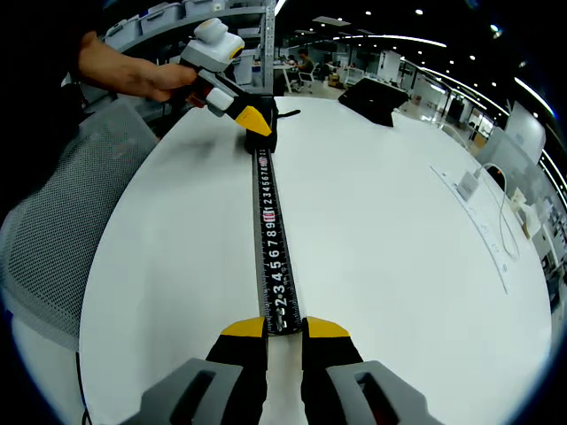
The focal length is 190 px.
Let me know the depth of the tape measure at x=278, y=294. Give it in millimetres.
122 millimetres

